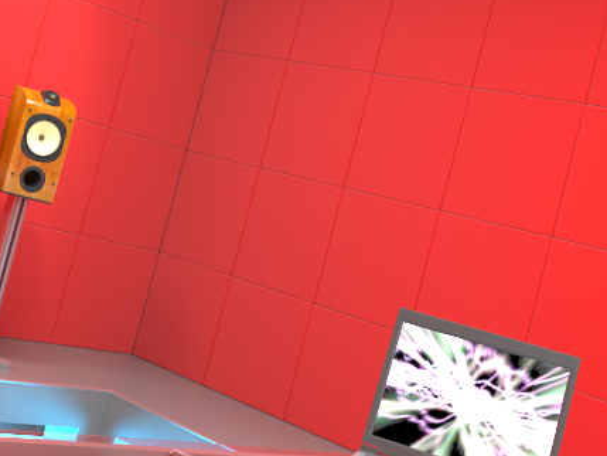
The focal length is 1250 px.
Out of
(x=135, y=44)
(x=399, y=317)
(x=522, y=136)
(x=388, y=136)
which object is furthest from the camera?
(x=135, y=44)

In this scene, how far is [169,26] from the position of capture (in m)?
5.73

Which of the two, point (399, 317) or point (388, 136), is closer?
point (399, 317)

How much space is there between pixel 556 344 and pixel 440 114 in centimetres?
104

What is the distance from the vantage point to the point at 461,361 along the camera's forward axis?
7.81 ft

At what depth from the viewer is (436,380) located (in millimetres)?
2376

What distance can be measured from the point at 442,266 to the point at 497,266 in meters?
0.24

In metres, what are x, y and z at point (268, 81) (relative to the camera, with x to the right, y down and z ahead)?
(-0.16, -0.67, 5.69)

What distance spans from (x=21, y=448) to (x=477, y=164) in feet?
11.2

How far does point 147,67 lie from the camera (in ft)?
18.7

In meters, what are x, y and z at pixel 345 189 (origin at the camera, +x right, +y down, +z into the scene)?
(0.18, -0.17, 5.30)

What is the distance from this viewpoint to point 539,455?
7.61 ft

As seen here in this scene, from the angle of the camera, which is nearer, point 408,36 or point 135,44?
point 408,36

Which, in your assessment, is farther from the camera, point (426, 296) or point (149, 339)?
point (149, 339)

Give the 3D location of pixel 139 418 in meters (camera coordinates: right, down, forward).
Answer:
(-0.61, 0.71, 4.72)

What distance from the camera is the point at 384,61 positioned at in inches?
208

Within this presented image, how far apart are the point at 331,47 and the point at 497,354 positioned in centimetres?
327

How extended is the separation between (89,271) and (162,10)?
1236 mm

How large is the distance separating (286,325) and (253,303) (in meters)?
0.21

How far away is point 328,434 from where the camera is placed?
5157 millimetres

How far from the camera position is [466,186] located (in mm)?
4923

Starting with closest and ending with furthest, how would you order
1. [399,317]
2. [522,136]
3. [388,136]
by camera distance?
[399,317]
[522,136]
[388,136]

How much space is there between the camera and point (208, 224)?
228 inches
